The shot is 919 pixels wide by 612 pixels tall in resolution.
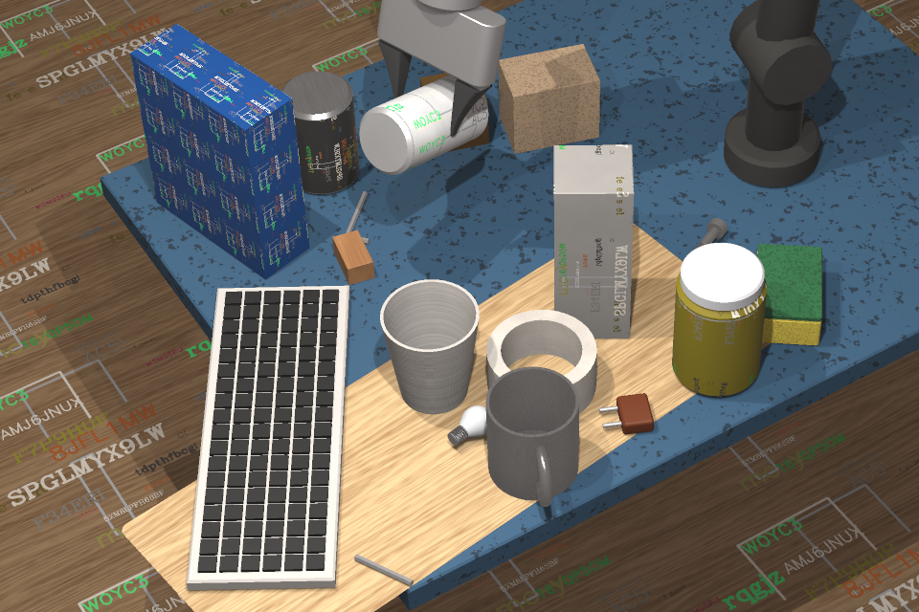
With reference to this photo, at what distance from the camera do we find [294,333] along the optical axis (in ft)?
7.12

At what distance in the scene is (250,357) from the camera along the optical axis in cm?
215.2

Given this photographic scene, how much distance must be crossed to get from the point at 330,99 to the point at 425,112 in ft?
0.61

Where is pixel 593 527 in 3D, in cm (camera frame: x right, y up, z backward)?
(16.8, -27.6, -281.6)

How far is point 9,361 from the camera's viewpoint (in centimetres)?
304.1

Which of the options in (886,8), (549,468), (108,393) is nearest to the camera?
(549,468)

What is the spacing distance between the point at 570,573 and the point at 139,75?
2.999ft

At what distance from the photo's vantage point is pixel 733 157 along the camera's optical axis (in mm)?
2309

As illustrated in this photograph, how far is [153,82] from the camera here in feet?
7.15

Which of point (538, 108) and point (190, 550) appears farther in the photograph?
point (538, 108)

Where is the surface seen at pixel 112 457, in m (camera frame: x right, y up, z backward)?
(-0.448, -0.196, -2.920)

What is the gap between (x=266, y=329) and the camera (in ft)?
7.14

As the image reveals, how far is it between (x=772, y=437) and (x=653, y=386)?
81.1 cm

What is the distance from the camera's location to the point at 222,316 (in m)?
2.19

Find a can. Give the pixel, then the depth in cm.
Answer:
(325,131), 226.0 cm

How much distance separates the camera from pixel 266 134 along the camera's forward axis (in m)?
2.13

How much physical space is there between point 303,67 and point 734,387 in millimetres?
1486

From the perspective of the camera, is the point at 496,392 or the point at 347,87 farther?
the point at 347,87
